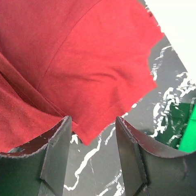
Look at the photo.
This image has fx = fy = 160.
Question: Left or right: where is the cloth at x=64, y=61 relative to the jaws?
Answer: left

Question: In the approach direction, what's the distance between the fingertips and the cloth at x=64, y=61 (centimetres)? Number only.
Answer: 9.8

